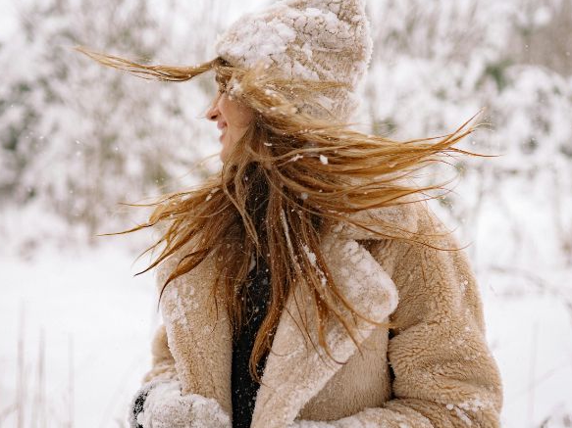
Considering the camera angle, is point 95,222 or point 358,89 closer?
point 358,89

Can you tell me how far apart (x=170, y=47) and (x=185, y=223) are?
6289mm

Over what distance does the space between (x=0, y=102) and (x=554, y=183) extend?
9.78 meters

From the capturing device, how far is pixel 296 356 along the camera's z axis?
43.2 inches

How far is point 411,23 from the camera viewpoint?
17.7ft

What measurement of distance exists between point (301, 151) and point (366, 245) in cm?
29

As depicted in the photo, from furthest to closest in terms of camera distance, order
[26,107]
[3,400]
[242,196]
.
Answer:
[26,107] > [3,400] > [242,196]

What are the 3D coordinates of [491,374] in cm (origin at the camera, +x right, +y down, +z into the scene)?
(47, 37, 108)

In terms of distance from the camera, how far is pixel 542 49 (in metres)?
14.1

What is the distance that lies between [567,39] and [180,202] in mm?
13808

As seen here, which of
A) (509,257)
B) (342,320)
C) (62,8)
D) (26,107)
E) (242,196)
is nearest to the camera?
(342,320)

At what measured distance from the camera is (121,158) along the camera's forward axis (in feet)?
26.3

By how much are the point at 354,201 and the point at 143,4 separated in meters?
6.74

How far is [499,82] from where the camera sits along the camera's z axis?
567 cm

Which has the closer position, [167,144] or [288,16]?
[288,16]

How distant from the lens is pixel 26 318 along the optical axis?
4.01 meters

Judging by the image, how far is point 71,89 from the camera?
25.4ft

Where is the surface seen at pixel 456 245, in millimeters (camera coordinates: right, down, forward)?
(439, 80, 1201)

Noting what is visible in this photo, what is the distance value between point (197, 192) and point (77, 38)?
7.47m

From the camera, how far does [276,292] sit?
3.91 ft

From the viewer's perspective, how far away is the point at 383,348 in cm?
117

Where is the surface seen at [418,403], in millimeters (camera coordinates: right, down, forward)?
(307, 440, 1088)

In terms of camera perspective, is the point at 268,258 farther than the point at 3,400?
No
